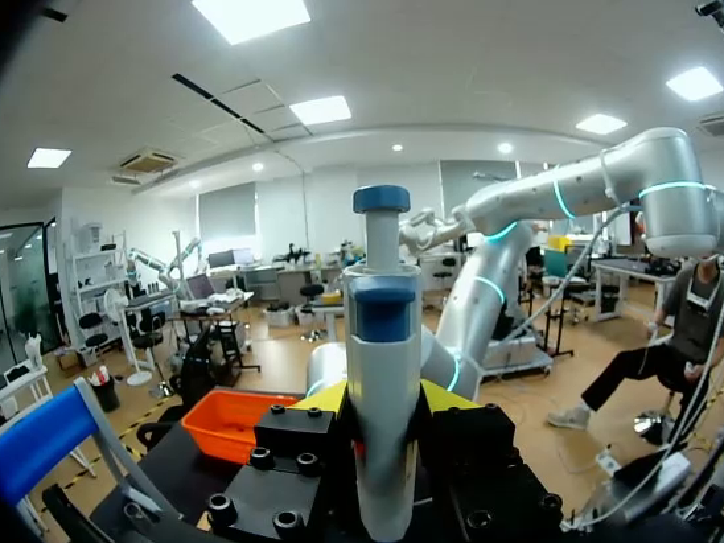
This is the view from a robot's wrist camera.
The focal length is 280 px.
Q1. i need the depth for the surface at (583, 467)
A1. 80.2 centimeters

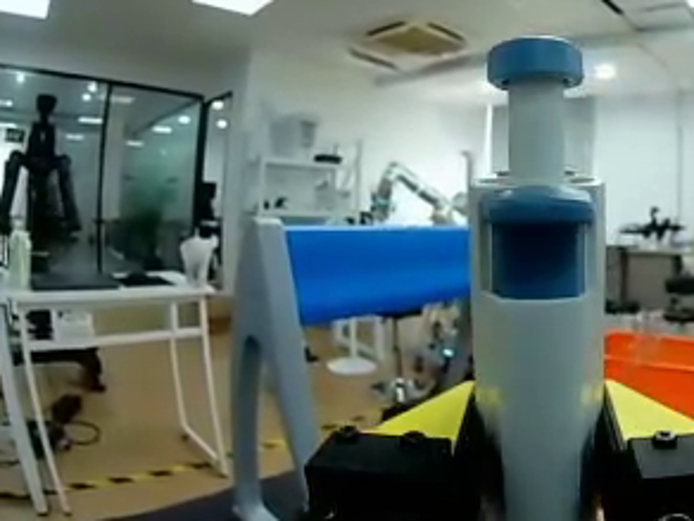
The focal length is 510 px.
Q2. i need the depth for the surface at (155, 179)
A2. 567.1 centimeters

